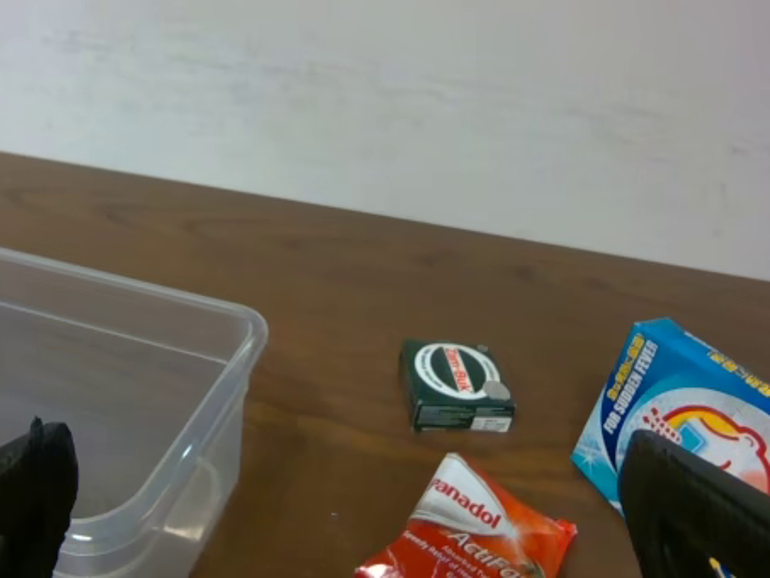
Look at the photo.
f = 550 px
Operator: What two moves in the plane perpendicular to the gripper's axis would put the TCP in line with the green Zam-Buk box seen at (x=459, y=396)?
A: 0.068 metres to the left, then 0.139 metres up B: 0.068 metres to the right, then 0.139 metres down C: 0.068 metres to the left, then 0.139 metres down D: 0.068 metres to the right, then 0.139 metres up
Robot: B
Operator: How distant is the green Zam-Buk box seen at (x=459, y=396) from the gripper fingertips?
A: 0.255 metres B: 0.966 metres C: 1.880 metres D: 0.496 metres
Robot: A
